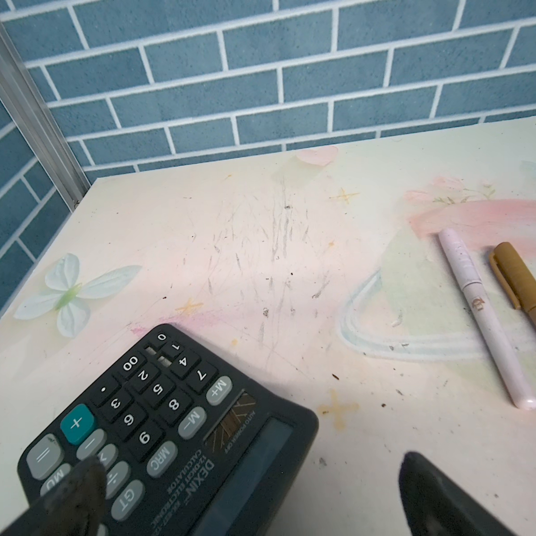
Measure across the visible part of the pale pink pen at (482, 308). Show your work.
True size: about 13.7 cm
Edges: (445, 229), (529, 409)
Size in the image = sqrt((529 - 445)^2 + (409 - 229)^2) = 199 px
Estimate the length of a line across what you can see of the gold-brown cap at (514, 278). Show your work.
True size: about 5.0 cm
Edges: (494, 248), (534, 307)
Size in the image = sqrt((534 - 494)^2 + (307 - 248)^2) = 71 px
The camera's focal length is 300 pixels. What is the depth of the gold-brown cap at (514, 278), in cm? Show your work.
Distance from the camera = focal length * true size / size in the image = 300 * 5.0 / 71 = 21.1 cm
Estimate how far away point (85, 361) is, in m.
0.236
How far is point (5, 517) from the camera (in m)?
0.172
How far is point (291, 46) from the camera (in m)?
0.336
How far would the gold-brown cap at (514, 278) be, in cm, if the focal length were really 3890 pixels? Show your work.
Distance from the camera = focal length * true size / size in the image = 3890 * 5.0 / 71 = 273.9 cm
